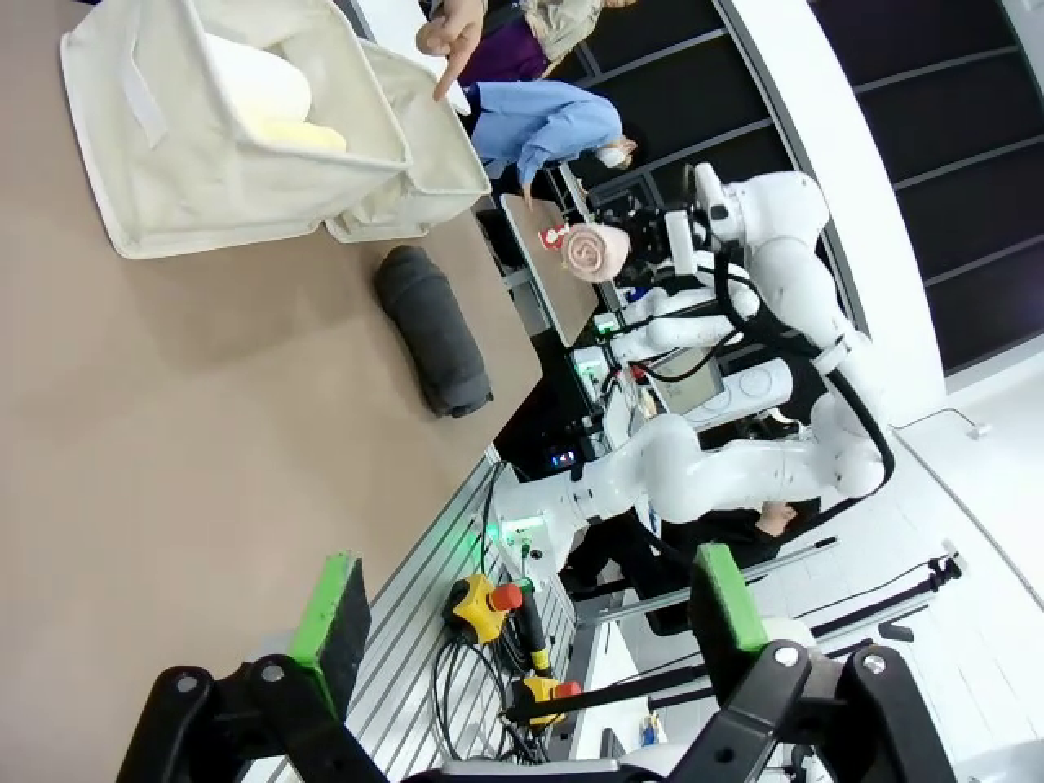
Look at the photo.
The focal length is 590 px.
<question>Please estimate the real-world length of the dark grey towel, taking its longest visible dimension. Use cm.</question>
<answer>20.9 centimeters</answer>
